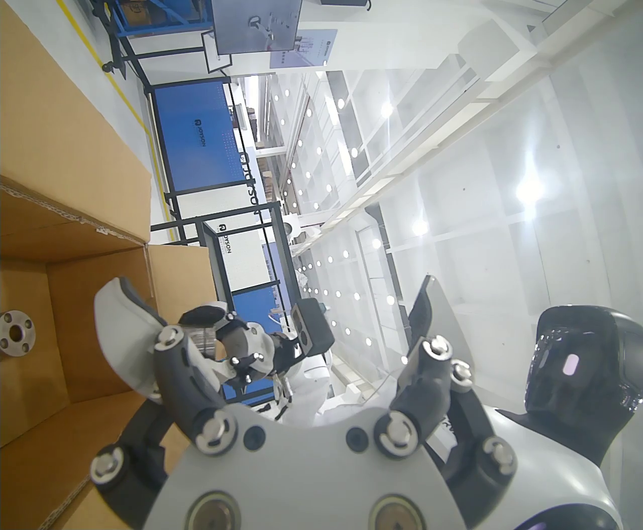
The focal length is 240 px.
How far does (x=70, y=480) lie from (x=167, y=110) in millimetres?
4116

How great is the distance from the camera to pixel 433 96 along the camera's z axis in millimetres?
3671

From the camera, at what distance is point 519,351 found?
359.9 centimetres

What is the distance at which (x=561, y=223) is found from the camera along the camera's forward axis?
113.01 inches

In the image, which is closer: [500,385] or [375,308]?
[500,385]

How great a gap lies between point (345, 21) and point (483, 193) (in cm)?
305.7

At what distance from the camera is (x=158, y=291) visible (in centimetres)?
39.5

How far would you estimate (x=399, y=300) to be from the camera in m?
5.300

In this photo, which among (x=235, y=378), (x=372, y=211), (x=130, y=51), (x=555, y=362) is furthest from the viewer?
(x=372, y=211)

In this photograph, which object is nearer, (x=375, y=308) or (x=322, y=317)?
(x=322, y=317)

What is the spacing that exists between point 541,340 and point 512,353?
14.658 ft

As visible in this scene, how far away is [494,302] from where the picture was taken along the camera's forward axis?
379.9cm

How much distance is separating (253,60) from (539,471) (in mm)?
3840

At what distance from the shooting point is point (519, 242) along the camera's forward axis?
3378mm

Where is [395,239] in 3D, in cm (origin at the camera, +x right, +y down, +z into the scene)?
(188.0, -64.9, 512.2)

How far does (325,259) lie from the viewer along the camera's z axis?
691.5 cm

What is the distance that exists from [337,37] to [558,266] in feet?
13.045

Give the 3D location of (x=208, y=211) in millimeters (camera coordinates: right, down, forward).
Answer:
(-1309, -773, 3156)

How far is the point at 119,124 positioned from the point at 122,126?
46 mm

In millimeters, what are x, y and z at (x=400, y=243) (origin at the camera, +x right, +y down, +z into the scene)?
(1957, -543, 5040)

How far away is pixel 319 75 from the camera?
449.8 cm

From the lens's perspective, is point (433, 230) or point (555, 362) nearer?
point (555, 362)

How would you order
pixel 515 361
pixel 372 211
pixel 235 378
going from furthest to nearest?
pixel 372 211 → pixel 515 361 → pixel 235 378
